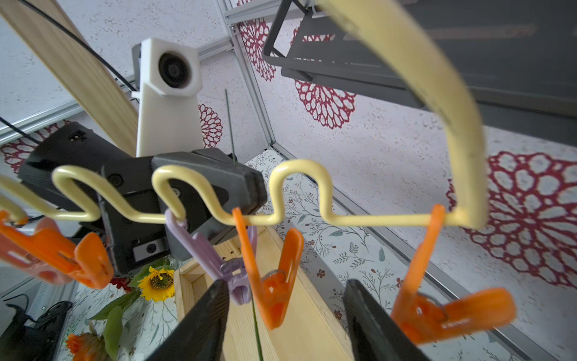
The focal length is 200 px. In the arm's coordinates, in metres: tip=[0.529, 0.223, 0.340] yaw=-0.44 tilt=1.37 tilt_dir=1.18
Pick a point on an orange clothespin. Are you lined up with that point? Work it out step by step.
Orange clothespin: at (269, 297)
Where the gripper would land if lowered straight down: (292, 302)
Offset right in the image ≈ -0.010 m
Offset up in the image ≈ 0.001 m
Image right, in the arm's axes = (cos(yaw), sin(yaw)) = (cos(-0.44), sin(-0.44)) = (0.905, -0.426)
Image up, in the arm's axes = (-sin(yaw), cos(yaw)) = (0.426, 0.905)
Move = offset right × image right + offset up × image up = -0.010 × (0.905, -0.426) + 0.001 × (0.426, 0.905) = (-0.009, 0.005) m
Target = tip + move = (0.529, 0.223) + (-0.009, 0.005) = (0.520, 0.228) m
Distance to move = √((-0.009)² + 0.005²) = 0.010 m
Lined up (within 0.02 m)? 0.010 < 0.02, so yes
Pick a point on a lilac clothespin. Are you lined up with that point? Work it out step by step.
Lilac clothespin: at (219, 266)
Where the gripper would land if lowered straight down: (292, 302)
Offset right in the image ≈ -0.040 m
Offset up in the image ≈ 0.018 m
Image right, in the arm's axes = (cos(yaw), sin(yaw)) = (cos(-0.44), sin(-0.44)) = (0.905, -0.426)
Image up, in the arm's axes = (-sin(yaw), cos(yaw)) = (0.426, 0.905)
Move = offset right × image right + offset up × image up = -0.040 × (0.905, -0.426) + 0.018 × (0.426, 0.905) = (-0.029, 0.033) m
Target = tip + move = (0.529, 0.223) + (-0.029, 0.033) = (0.500, 0.256) m
Distance to move = √((-0.029)² + 0.033²) = 0.044 m
Lined up (within 0.02 m)? 0.044 ≥ 0.02, so no
